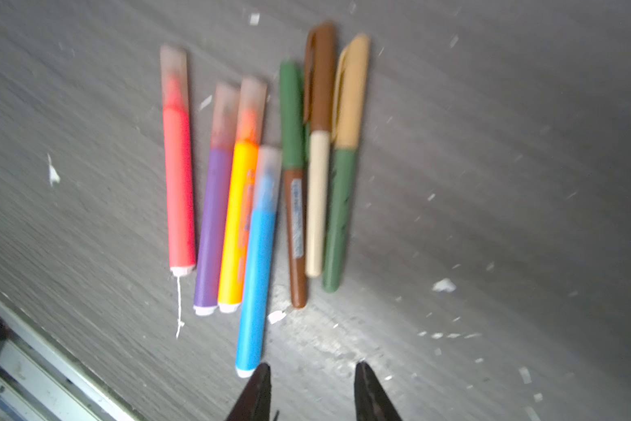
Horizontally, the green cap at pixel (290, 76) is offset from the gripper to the left.
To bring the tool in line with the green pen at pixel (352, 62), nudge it right.
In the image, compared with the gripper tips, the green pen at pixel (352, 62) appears higher.
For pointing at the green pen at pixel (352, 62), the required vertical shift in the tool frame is up.
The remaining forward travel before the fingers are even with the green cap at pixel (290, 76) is 4.5 inches.
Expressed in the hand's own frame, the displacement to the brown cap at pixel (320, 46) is 0.2 inches to the right, 4.0 inches up and 4.7 inches forward.
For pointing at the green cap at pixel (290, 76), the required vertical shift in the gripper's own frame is up.
